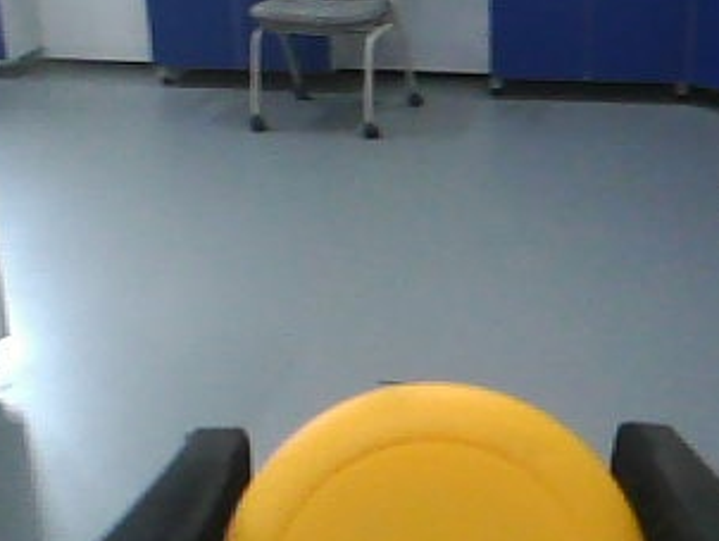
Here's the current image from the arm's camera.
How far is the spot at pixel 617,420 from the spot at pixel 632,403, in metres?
0.084 metres

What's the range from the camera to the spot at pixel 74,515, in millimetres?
2034 millimetres

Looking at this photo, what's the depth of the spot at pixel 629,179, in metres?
3.679 metres

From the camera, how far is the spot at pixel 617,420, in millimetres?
2256 millimetres

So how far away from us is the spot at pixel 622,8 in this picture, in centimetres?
453.8 centimetres

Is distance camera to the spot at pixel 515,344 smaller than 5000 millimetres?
yep

